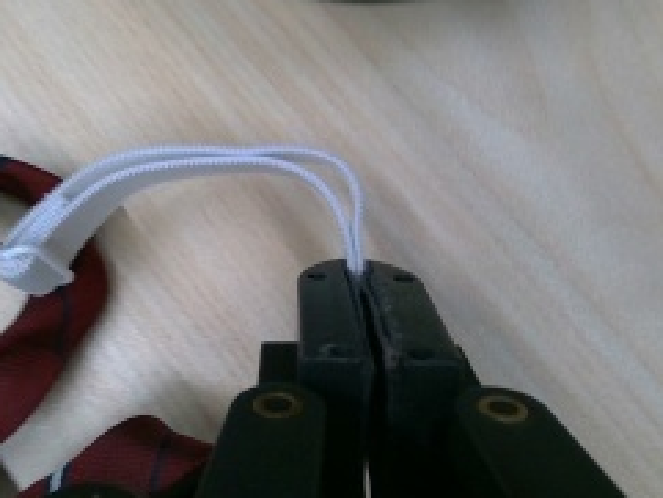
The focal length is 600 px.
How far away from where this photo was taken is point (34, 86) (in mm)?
122

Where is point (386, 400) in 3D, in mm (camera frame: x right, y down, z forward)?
(7, 19, 75)

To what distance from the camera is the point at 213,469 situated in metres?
0.059

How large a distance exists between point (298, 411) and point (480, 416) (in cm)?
2.1

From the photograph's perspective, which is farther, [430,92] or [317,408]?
[430,92]

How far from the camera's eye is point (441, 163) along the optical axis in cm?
12.6

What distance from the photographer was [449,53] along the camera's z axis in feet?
0.418

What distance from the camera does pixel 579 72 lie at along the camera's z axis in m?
0.129

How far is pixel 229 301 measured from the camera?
0.402 feet

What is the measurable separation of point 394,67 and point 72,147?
0.227 feet

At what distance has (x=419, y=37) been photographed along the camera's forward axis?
0.127m

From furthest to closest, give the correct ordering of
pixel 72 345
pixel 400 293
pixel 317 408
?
pixel 72 345, pixel 400 293, pixel 317 408

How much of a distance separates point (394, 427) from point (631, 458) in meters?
0.076

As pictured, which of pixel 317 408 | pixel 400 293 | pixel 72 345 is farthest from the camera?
pixel 72 345

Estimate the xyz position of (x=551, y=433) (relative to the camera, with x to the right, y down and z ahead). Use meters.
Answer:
(0.024, 0.020, 0.066)

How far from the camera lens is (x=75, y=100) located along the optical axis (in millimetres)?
122

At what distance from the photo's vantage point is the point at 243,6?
0.409ft

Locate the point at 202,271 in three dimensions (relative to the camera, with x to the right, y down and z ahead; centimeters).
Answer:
(-2.7, 0.5, 12.2)

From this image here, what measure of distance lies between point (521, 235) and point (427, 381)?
0.202 ft

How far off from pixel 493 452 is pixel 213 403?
0.073 meters

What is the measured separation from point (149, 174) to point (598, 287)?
9.2cm

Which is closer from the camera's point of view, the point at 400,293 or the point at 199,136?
the point at 400,293
